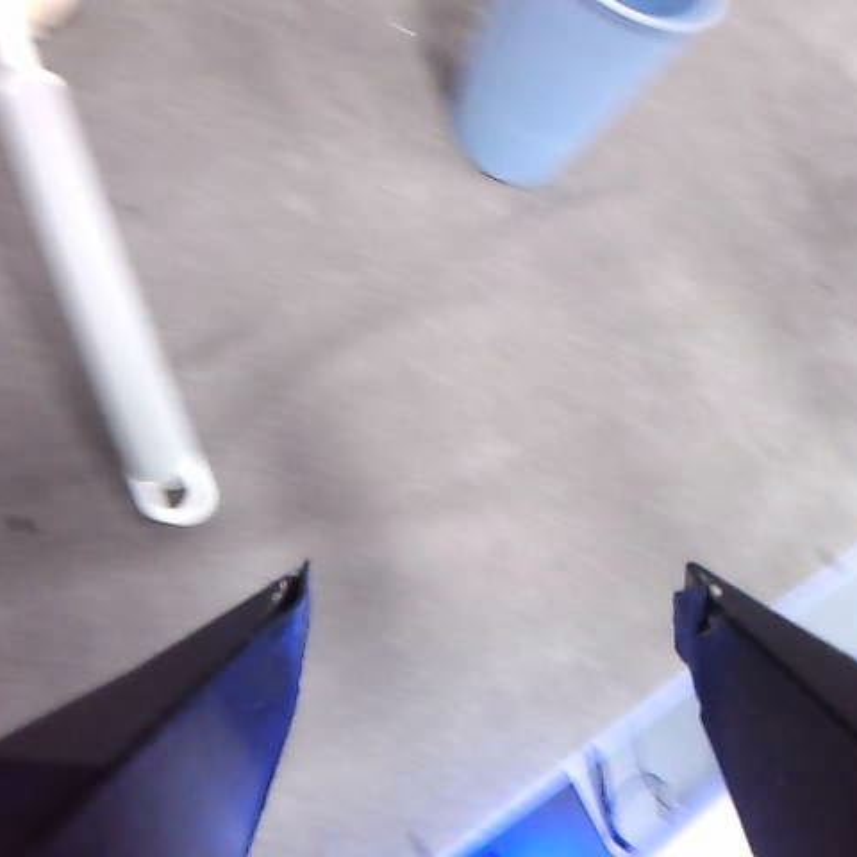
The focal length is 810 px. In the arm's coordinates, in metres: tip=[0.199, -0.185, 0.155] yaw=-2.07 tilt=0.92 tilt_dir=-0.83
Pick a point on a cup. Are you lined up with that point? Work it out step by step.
Cup: at (563, 81)
Going straight down, the gripper lands at: (316, 725)
Gap right in the picture ≈ 0.059 m
Gap up in the picture ≈ 0.234 m
Picture right, in the arm's axes = (cos(yaw), sin(yaw)) = (cos(-2.07), sin(-2.07)) = (-0.479, -0.878)
Picture up, in the arm's axes = (-sin(yaw), cos(yaw)) = (0.878, -0.479)
Move = gap right × picture right + gap up × picture up = 0.059 × (-0.479, -0.878) + 0.234 × (0.878, -0.479) = (0.177, -0.164) m
Goal = tip + move = (0.199, -0.185) + (0.177, -0.164) = (0.376, -0.349) m
Distance to move = √(0.177² + (-0.164)²) = 0.241 m
Lined up (within 0.02 m)? 0.241 ≥ 0.02, so no
